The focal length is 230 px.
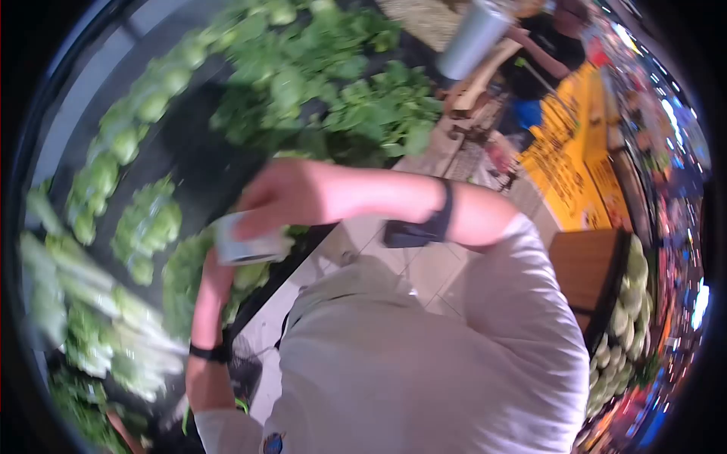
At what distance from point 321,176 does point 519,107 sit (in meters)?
1.382

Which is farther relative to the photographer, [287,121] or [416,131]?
[416,131]

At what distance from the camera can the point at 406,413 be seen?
16.3 cm

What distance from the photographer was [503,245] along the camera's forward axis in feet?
0.818

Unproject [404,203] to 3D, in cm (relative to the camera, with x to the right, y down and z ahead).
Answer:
(4.0, -3.1, 22.4)

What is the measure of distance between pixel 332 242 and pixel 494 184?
3.500ft

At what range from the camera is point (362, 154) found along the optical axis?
0.703 metres

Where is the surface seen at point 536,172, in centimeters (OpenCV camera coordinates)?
(132.4, -48.3, 137.5)

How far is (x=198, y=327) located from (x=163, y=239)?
36.2cm

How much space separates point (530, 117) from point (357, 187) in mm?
1371

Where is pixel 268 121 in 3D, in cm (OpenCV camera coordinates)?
(-23.6, -28.2, 49.2)

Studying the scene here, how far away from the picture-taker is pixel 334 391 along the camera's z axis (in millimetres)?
221

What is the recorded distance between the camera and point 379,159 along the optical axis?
73.8cm

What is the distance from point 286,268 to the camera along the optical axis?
2.350 feet

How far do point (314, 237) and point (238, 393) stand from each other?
41.29 inches

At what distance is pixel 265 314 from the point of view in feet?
4.784

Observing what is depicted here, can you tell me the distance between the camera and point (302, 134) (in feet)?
1.950

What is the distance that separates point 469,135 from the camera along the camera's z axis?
121.4 cm

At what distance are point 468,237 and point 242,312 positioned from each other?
72.9 centimetres
